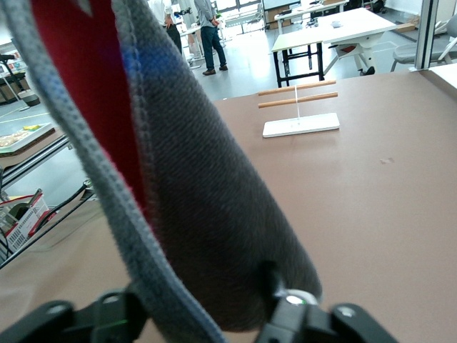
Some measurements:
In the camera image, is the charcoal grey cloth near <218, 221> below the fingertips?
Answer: No.
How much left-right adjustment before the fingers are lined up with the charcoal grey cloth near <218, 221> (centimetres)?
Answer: 0.5 centimetres to the right.
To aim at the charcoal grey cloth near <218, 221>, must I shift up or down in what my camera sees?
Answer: Up.
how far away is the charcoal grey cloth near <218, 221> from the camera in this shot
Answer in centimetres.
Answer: 12.8 centimetres.
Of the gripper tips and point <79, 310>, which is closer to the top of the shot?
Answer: The gripper tips.
